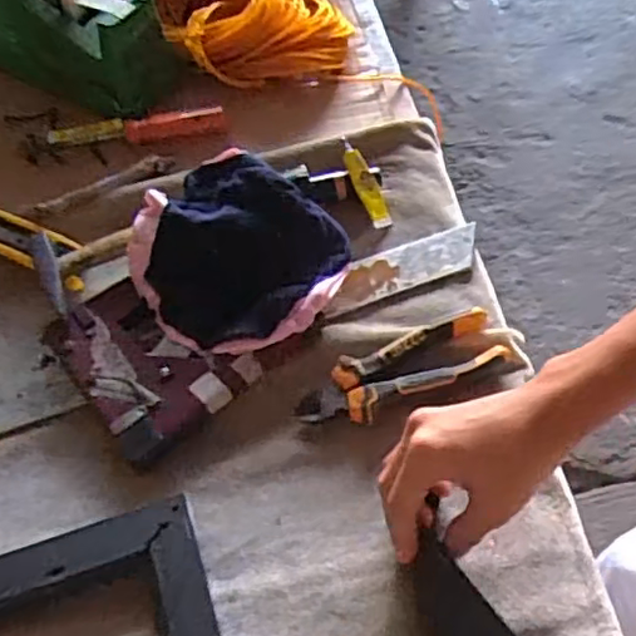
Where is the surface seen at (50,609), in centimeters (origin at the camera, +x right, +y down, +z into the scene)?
(-15.6, 17.0, 45.4)

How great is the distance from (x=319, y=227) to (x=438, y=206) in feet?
0.41

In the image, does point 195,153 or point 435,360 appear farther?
point 195,153

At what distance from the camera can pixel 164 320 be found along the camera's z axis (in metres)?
0.54

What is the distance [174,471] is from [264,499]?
0.06m

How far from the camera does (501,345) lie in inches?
21.44

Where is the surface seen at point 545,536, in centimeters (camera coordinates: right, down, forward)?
(14.5, 14.0, 48.0)

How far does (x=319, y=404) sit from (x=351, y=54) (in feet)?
1.21

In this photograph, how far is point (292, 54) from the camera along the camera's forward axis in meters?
0.69

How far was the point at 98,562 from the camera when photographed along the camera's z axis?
1.501 feet

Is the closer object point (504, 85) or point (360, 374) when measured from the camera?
point (360, 374)

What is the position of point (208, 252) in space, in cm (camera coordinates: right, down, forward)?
(-7.8, -4.7, 54.9)

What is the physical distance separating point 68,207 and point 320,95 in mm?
247

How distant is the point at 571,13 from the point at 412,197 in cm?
172.9

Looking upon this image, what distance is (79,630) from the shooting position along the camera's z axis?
1.476ft

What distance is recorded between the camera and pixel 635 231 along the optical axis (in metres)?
1.67

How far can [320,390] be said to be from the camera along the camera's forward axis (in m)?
0.53

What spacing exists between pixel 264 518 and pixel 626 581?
30.4 cm

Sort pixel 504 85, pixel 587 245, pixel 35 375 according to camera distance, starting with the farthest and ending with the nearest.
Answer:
pixel 504 85
pixel 587 245
pixel 35 375

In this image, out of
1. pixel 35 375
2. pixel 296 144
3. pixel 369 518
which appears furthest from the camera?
pixel 296 144

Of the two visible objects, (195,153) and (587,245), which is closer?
(195,153)

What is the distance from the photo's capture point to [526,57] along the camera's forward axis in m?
1.99

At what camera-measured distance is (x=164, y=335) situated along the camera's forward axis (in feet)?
1.76
